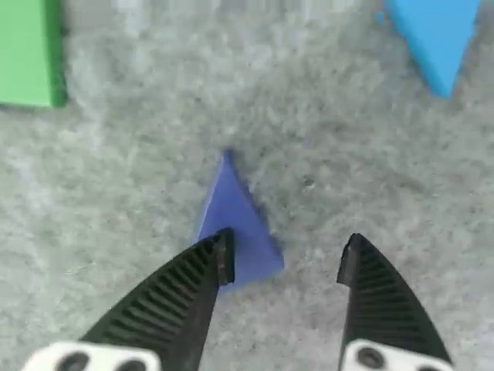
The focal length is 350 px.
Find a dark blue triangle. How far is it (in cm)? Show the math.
Location: (235, 220)
Edges: (197, 237), (257, 208)
Apparent size = √((257 - 197)² + (237 - 208)²) = 67 px
Actual size ≈ 2.5 cm
Distance = focal length × actual size / apparent size = 350 × 2.5 / 67 = 13.1 cm
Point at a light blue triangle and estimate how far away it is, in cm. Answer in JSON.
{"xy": [438, 32], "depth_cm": 9.5}
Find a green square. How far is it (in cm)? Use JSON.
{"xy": [30, 52], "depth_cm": 9.8}
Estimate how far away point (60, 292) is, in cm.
13.9
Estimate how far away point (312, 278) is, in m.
0.137
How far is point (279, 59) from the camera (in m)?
0.106
